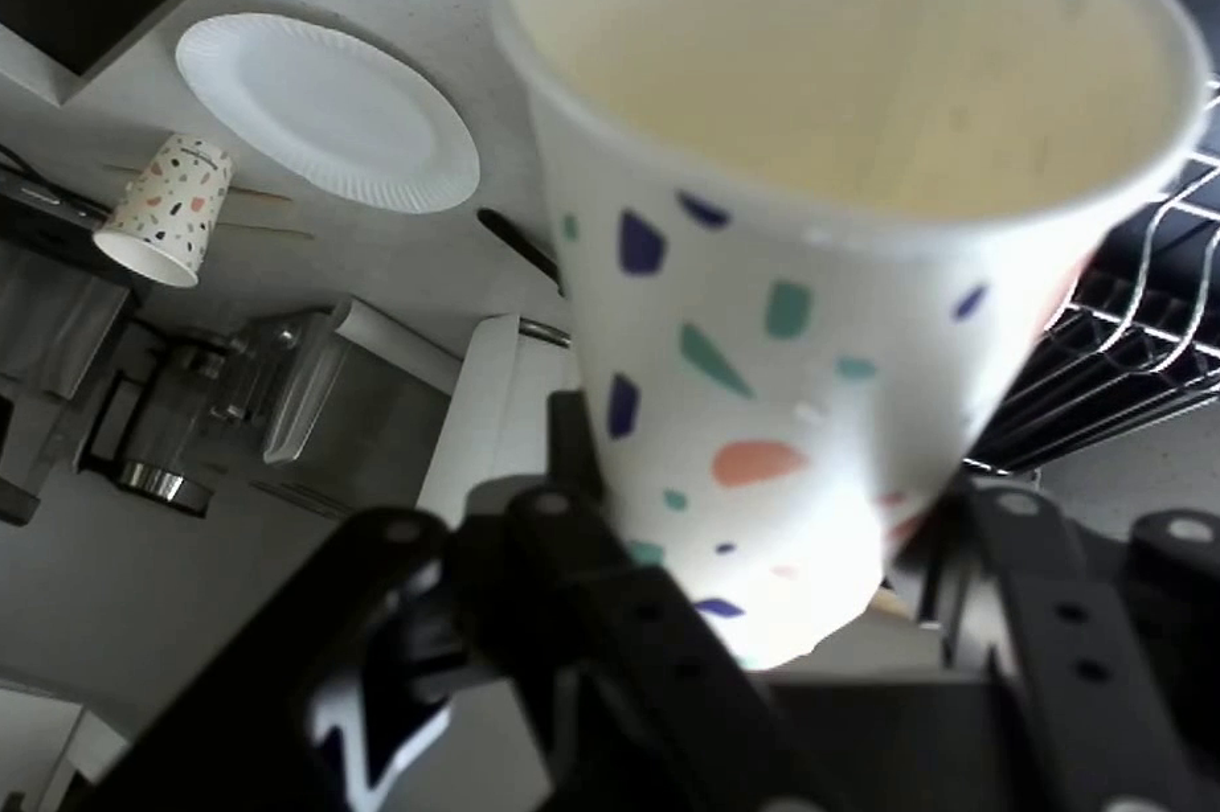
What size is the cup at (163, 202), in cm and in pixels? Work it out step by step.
Real size ≈ 12.4 cm
Edges: (140, 274), (186, 135)
Apparent size = √((186 - 140)² + (274 - 135)²) = 146 px
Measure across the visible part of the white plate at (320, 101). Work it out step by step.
Real size ≈ 21.8 cm
Edges: (194, 25), (472, 191)
Apparent size = √((472 - 194)² + (191 - 25)²) = 324 px
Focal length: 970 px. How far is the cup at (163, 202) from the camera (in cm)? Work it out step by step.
Depth = focal length · real size / apparent size = 970 · 12.4 / 146 = 82.4 cm
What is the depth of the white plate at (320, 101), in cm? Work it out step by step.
Depth = focal length · real size / apparent size = 970 · 21.8 / 324 = 65.3 cm
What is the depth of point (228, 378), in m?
1.210
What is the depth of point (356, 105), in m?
0.686
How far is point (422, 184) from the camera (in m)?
0.749
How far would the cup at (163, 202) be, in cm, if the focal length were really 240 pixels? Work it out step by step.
Depth = focal length · real size / apparent size = 240 · 12.4 / 146 = 20.4 cm
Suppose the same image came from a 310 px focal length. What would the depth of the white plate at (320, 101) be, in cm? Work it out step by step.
Depth = focal length · real size / apparent size = 310 · 21.8 / 324 = 20.9 cm
